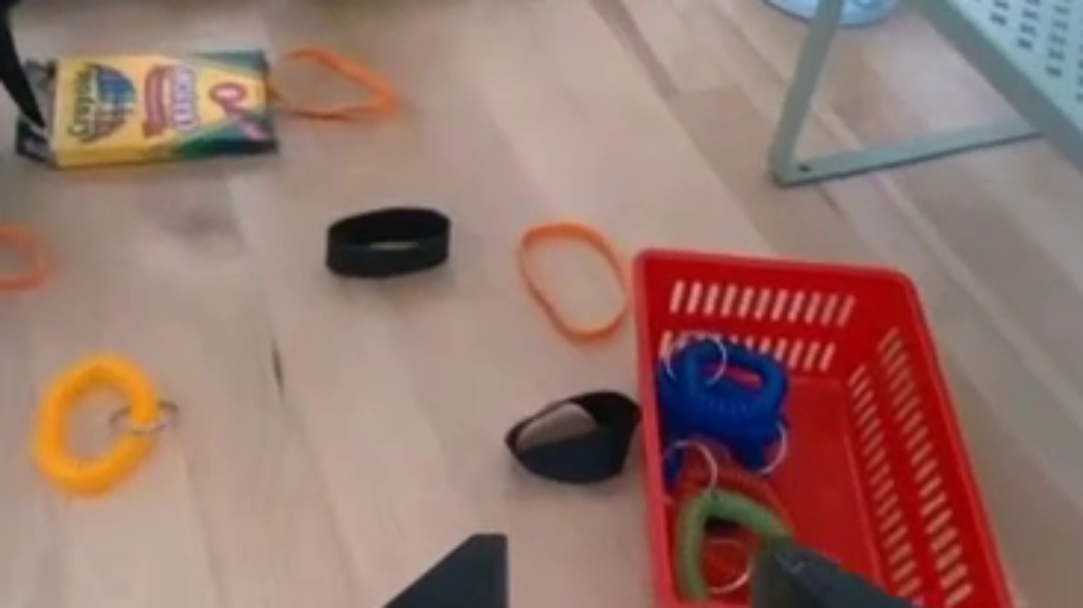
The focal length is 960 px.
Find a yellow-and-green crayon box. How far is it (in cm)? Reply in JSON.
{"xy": [140, 107], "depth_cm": 45.4}
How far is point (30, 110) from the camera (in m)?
0.433
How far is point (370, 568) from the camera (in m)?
0.341
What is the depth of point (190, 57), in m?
0.480
